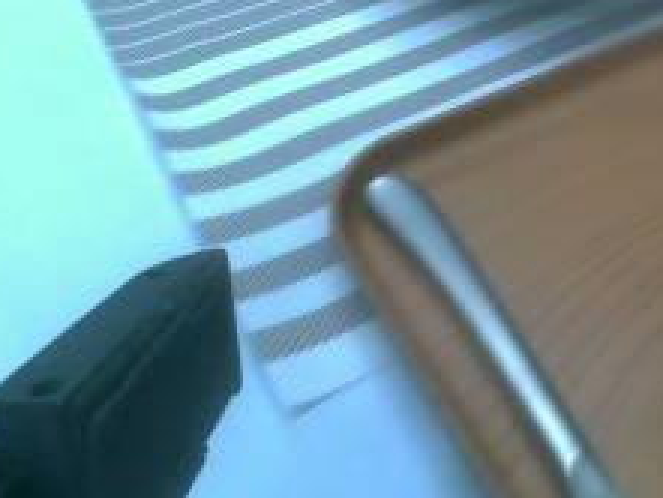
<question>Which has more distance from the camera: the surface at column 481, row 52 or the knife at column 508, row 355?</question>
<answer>the surface at column 481, row 52</answer>
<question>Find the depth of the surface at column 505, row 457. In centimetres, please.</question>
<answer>roughly 16 centimetres</answer>
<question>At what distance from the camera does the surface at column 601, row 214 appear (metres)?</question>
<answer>roughly 0.20 metres</answer>
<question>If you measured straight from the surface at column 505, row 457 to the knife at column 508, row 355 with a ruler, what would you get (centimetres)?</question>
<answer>roughly 3 centimetres</answer>
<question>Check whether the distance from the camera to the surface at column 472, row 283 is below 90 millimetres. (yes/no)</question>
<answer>no</answer>
